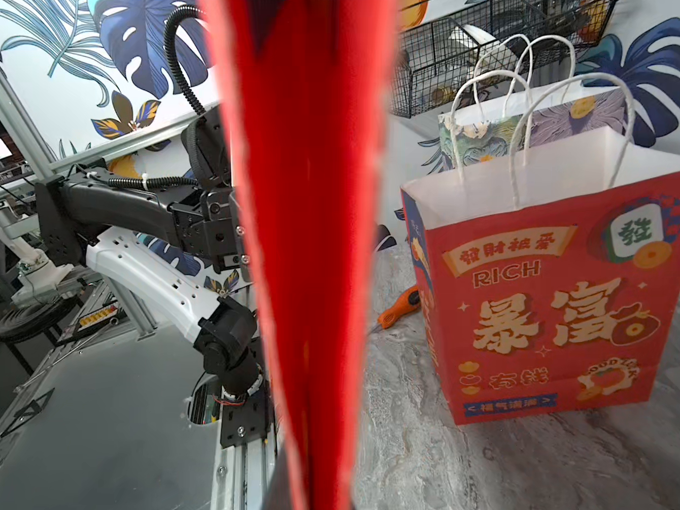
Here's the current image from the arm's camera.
[request] Given the matching red bag at [550, 295] and the surface at [377, 412], return the one closer to the camera.
[reply] The matching red bag at [550, 295].
[request] Say the depth of the surface at [586, 125].
[reply] 19.3 inches.
[request] what depth is the surface at [145, 320] at
[reply] 30.2 inches.
